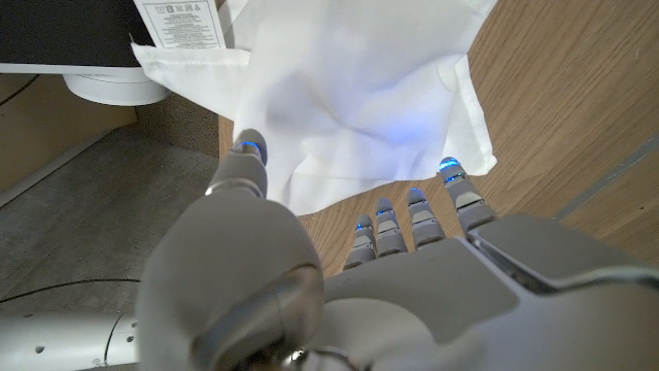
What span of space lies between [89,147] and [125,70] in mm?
1013

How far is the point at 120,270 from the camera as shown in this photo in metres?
0.78

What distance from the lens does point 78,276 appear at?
740mm

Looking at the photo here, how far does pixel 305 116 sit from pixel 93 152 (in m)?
1.35

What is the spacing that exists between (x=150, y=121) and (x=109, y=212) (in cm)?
46.4

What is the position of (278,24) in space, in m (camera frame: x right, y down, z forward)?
(-0.034, -0.104, 0.150)

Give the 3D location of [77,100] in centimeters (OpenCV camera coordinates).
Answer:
(-97.1, -34.0, 87.6)

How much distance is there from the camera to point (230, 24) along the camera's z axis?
0.19 metres

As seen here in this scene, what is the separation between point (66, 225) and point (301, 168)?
3.601 ft

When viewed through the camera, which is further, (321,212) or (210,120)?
(210,120)

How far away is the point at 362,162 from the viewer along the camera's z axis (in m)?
0.24

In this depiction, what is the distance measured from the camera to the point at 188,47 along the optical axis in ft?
0.60

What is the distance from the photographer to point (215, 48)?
0.19 meters

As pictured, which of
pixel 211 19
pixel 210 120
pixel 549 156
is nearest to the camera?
pixel 211 19

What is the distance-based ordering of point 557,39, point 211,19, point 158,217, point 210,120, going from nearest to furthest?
point 211,19, point 557,39, point 158,217, point 210,120

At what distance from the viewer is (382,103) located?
19.5 centimetres

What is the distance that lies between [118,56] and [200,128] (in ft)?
2.77

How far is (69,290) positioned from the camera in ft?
2.34

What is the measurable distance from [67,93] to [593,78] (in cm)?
138.7

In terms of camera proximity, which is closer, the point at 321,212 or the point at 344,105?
the point at 344,105

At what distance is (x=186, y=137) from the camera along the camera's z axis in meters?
1.17

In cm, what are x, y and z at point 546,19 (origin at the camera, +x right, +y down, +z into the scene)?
(17.9, -13.6, 19.0)

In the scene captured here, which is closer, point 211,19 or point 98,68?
point 211,19
